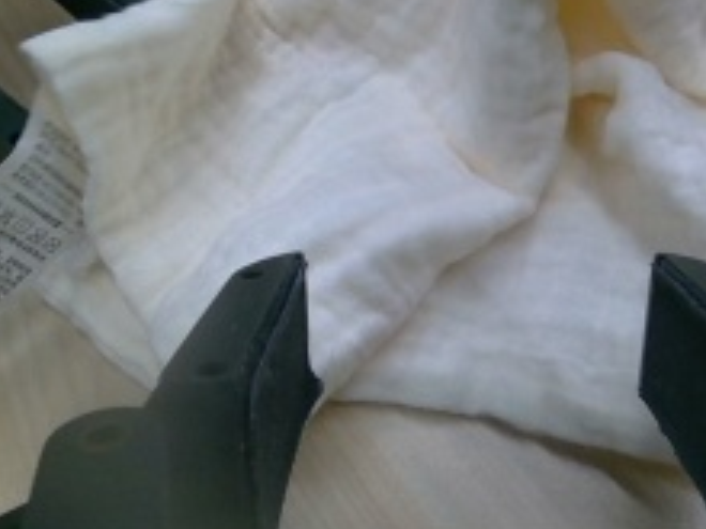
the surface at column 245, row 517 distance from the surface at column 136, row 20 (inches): 4.2
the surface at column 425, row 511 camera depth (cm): 12.5
